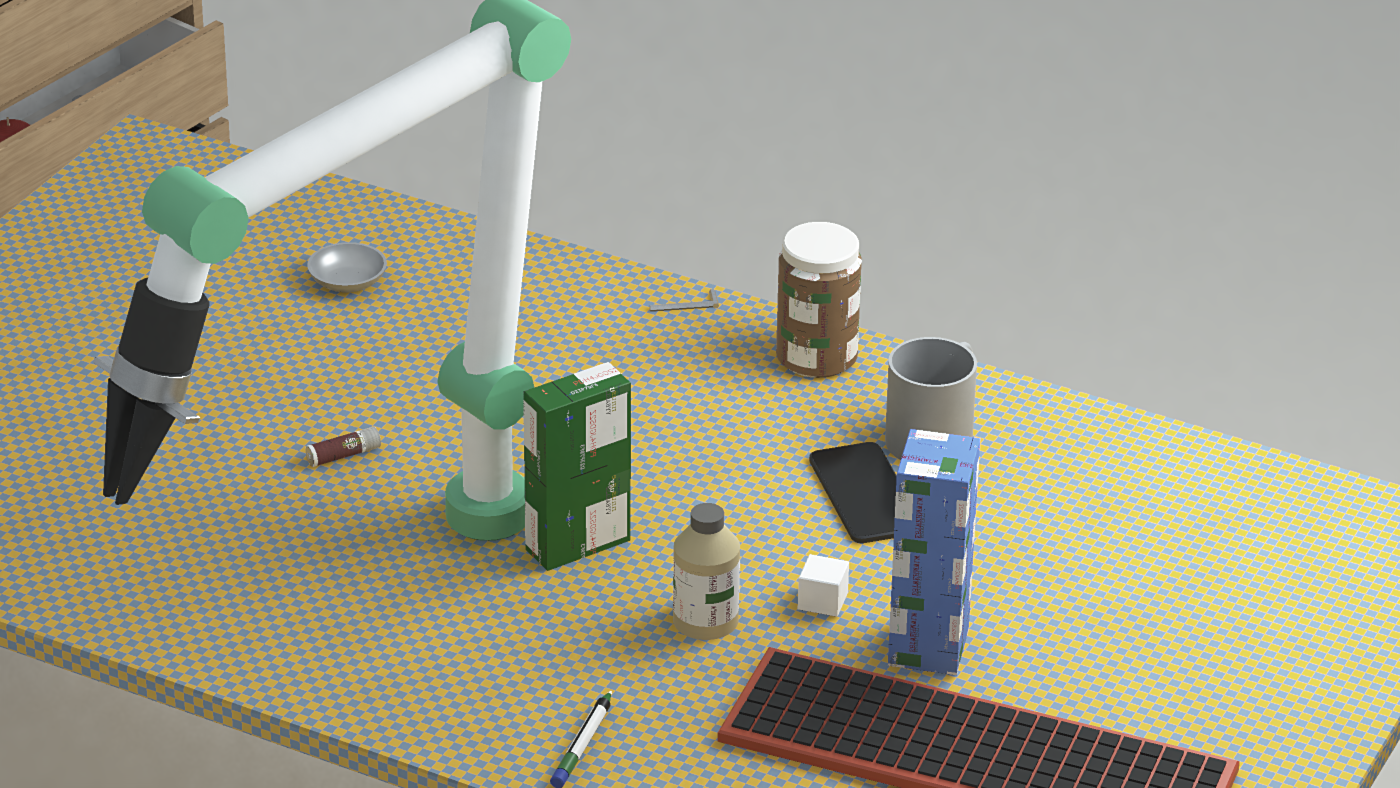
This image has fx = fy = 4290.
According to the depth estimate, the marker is 3.72 m from the camera.
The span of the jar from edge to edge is 0.08 m.
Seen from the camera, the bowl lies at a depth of 4.35 m.
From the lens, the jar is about 4.15 m away.
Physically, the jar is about 0.15 m in length.
